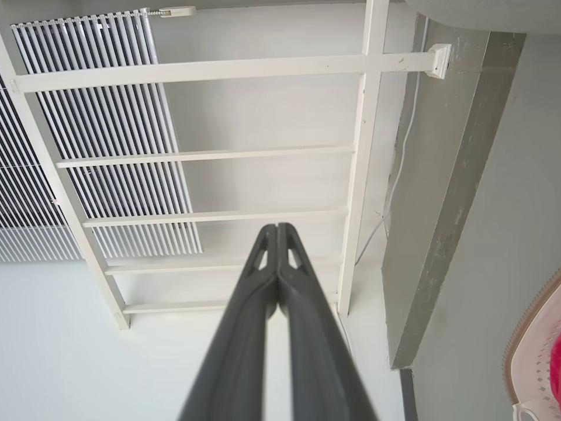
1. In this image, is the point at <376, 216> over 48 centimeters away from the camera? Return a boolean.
True
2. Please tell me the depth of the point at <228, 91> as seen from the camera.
90.9 centimeters.
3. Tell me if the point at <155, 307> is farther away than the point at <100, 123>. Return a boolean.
True
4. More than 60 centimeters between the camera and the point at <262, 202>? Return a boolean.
True
